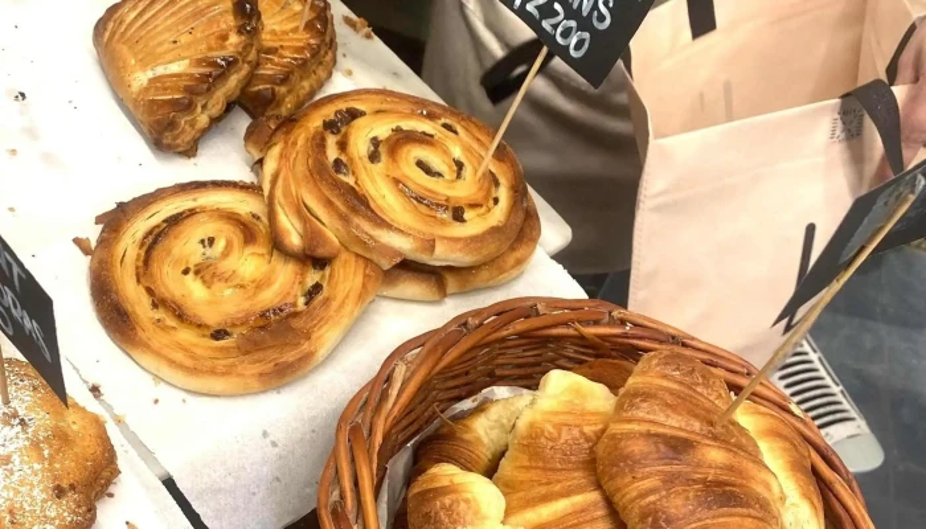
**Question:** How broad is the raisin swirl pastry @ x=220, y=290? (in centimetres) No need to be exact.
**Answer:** 11 centimetres

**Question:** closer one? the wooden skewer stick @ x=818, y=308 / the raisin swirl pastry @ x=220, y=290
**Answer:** the wooden skewer stick

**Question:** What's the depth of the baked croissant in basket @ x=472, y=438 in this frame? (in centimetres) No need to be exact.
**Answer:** 53 centimetres

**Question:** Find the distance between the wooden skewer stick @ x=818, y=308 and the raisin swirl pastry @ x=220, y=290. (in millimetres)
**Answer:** 242 millimetres

